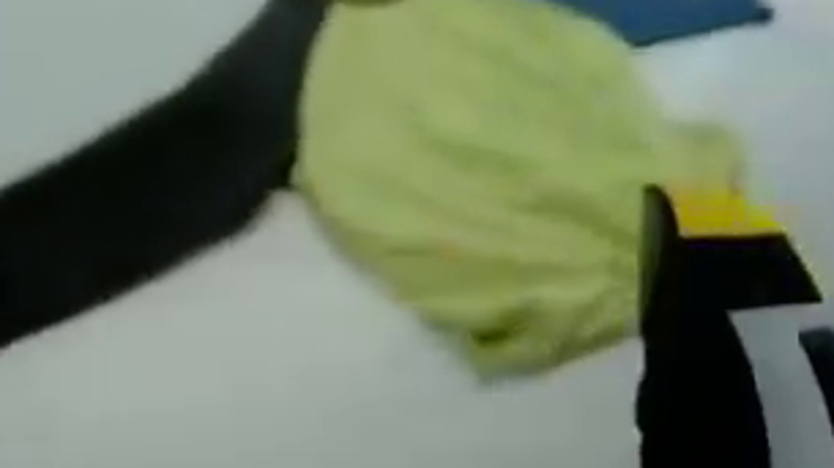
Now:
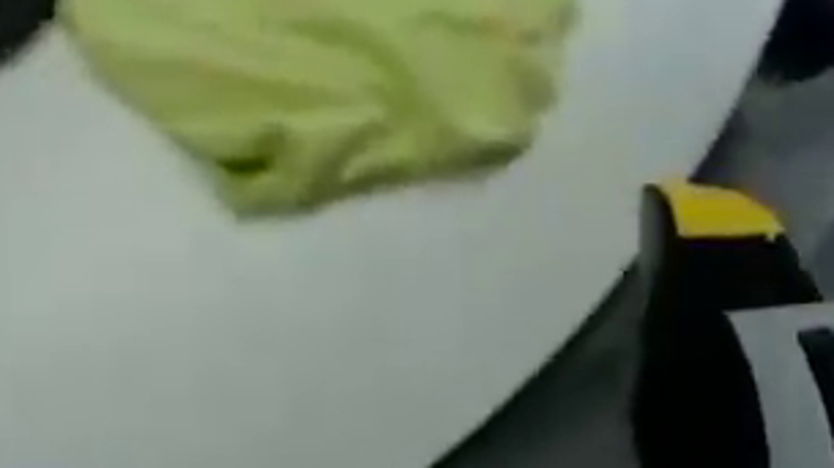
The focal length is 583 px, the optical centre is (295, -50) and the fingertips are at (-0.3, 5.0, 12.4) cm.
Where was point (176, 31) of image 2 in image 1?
[412, 202]
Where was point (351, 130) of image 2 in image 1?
[586, 301]
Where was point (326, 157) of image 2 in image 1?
[565, 325]
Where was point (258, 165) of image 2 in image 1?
[503, 334]
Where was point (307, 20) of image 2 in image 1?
[535, 193]
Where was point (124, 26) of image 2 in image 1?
[361, 196]
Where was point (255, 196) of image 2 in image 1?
[500, 362]
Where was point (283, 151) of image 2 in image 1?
[528, 323]
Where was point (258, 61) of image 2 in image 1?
[495, 236]
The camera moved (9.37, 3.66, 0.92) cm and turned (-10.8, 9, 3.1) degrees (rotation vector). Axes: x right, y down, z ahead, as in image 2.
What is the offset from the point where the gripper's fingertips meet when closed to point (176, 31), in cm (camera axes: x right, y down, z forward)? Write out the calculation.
Same point in image 1: (412, 202)
Lens distortion: too large to triangulate
Estimated depth: about 33.0 cm
Right of the camera: about -6.9 cm
Down from the camera: about 4.7 cm
From the fingertips = (right, down, depth) - fingertips = (-6.9, 4.7, 33.0) - (-0.3, 5.0, 12.4) = (-6.6, -0.3, 20.6) cm
Between the fingers? no
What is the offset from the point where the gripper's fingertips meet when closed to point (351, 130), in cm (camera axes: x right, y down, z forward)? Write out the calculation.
Same point in image 1: (586, 301)
Lens distortion: too large to triangulate
Estimated depth: about 28.0 cm
Right of the camera: about 2.8 cm
Down from the camera: about 8.9 cm
From the fingertips = (right, down, depth) - fingertips = (2.8, 8.9, 28.0) - (-0.3, 5.0, 12.4) = (3.1, 3.9, 15.6) cm
Between the fingers? no
